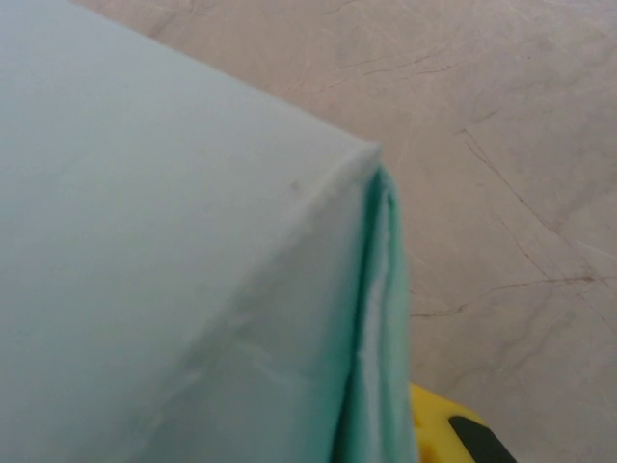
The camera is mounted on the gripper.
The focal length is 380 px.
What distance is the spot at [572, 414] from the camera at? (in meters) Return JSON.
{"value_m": 0.105}
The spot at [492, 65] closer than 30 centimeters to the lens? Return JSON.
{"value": true}
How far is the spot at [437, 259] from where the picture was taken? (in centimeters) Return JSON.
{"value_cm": 12.3}
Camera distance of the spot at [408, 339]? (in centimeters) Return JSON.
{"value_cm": 12.0}
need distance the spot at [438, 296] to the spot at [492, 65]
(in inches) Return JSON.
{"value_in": 3.1}
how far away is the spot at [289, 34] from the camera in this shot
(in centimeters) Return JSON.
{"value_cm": 15.4}
